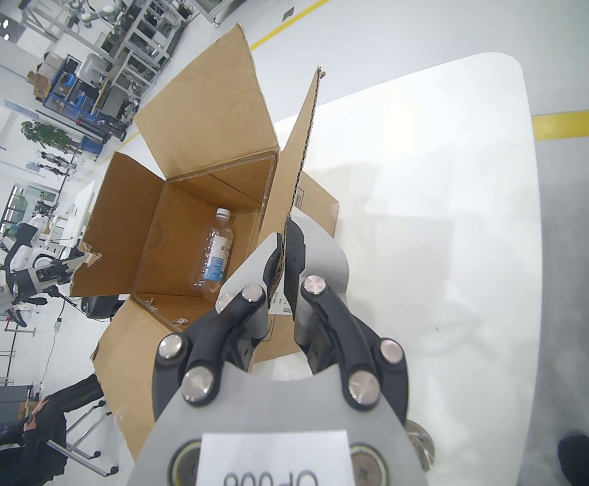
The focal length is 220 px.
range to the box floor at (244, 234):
46.6 cm.
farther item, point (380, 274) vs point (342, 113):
Point (342, 113).
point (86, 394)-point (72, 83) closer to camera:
Point (86, 394).
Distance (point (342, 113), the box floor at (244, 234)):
30.6 cm.
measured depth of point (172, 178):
38.7 cm.
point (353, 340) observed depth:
6.8 cm.
